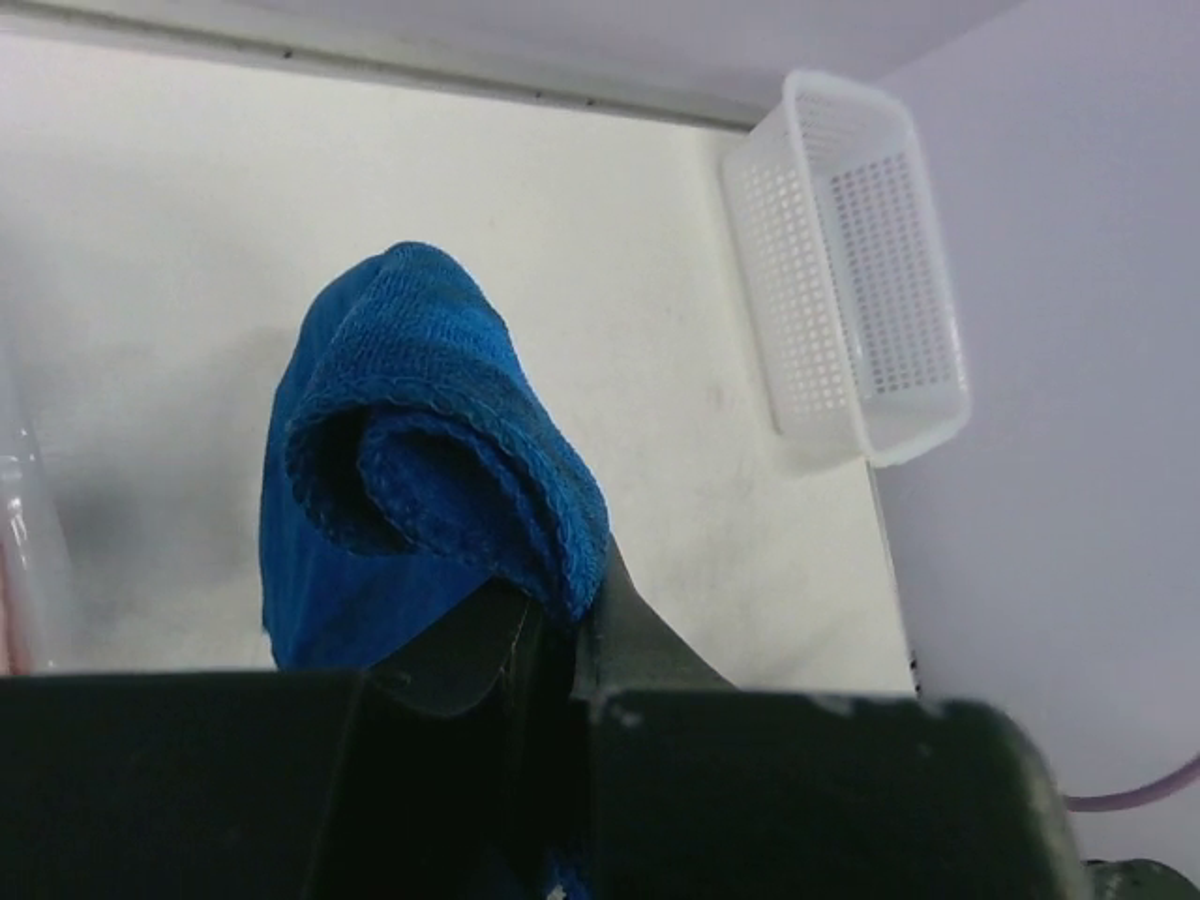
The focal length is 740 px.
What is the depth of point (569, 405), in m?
0.551
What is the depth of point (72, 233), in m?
0.354
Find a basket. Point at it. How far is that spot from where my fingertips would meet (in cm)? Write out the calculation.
Where the fingertips would meet: pixel (571, 543), depth ≈ 14.9 cm
Basket: pixel (827, 182), depth ≈ 82.0 cm
Ahead = object depth − fingertip depth = 82.0 − 14.9 = 67.1 cm
Right of the fingertips ≈ 26.4 cm
Down from the fingertips ≈ -32.5 cm
Distance = √(ahead² + right² + down²) = √(67.1² + 26.4² + (-32.5)²) = 79.1 cm
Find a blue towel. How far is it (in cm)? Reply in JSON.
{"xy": [422, 479], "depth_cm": 11.3}
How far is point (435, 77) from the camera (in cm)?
52.5
